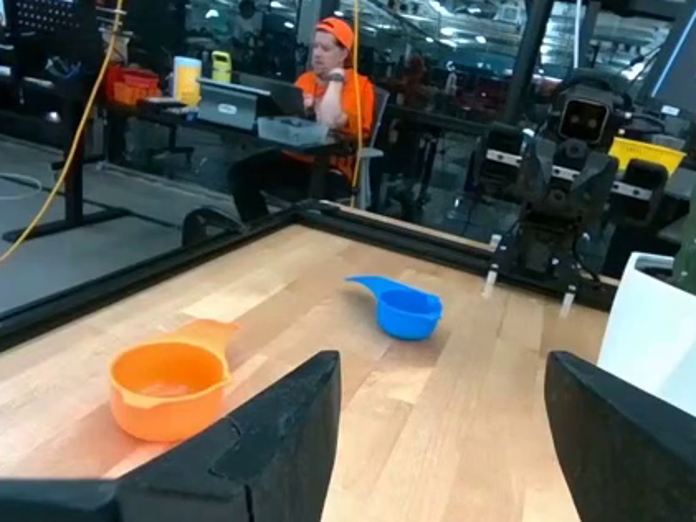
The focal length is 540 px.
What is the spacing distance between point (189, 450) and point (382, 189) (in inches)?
136.37

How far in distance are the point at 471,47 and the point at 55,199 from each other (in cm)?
258.3

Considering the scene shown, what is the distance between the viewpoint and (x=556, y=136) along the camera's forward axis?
1.874ft

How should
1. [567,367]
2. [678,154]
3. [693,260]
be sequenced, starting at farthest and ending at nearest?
[678,154]
[693,260]
[567,367]

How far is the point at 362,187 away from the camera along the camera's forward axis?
2.715 metres

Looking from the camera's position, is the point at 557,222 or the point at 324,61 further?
the point at 324,61

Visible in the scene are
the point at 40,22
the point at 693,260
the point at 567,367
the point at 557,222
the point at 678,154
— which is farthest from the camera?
the point at 40,22

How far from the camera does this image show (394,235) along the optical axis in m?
0.832

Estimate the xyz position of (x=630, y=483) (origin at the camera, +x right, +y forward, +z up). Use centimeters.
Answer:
(3.9, 7.0, -3.1)

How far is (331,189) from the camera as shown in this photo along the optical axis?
255.1 cm

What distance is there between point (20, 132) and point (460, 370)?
14.879ft

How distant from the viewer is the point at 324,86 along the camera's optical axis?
96.84 inches

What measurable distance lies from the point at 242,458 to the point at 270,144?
6.769 feet

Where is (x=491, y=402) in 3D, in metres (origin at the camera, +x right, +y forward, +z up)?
(0.123, 0.445, -0.121)

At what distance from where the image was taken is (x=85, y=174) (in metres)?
3.896

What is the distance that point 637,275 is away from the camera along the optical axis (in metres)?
0.397

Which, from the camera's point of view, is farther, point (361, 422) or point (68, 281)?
point (68, 281)

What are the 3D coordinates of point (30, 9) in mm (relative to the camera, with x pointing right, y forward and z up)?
(-1253, 2243, 999)

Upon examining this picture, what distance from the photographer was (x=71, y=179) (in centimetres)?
292.8

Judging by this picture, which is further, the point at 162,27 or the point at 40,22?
the point at 162,27

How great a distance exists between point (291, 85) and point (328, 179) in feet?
1.437

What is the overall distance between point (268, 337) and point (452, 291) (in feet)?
0.901

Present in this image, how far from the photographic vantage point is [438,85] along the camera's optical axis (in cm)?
322.7
